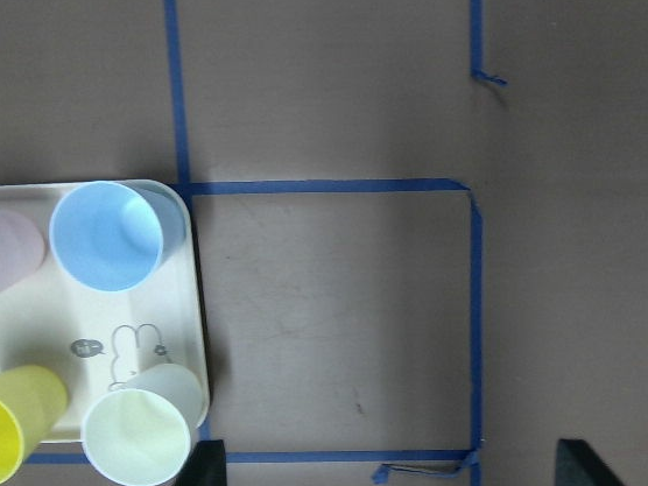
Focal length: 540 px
Question: How far do the arm's fingertips sit from the white cup at pixel (139, 428), in millimeters? Digits only.
Answer: 333

Question: What left-right shift would put the TCP in line with the tray at pixel (98, 338), in millimeters?
Answer: left 234

Question: If the end effector travels 530 mm straight along where it's pointed, does it stop short of the tray at pixel (98, 338)?
Answer: No.

